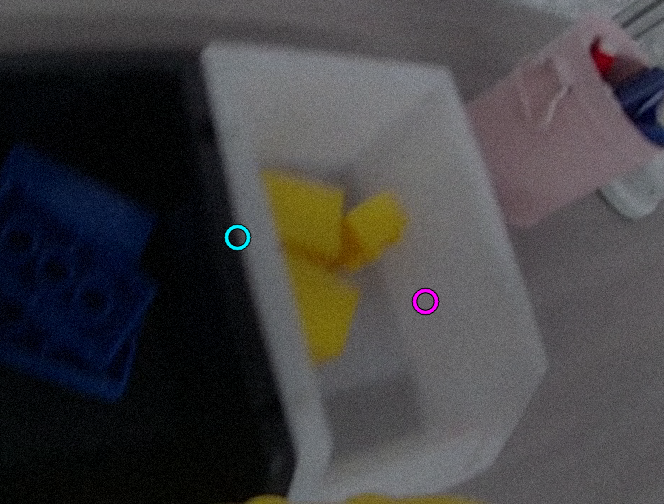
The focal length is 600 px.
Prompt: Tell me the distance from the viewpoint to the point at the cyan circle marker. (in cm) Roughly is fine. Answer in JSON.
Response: {"result_cm": 18}

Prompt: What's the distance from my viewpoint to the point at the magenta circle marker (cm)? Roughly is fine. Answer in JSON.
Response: {"result_cm": 28}

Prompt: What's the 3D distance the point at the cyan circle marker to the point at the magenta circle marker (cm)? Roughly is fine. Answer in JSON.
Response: {"result_cm": 13}

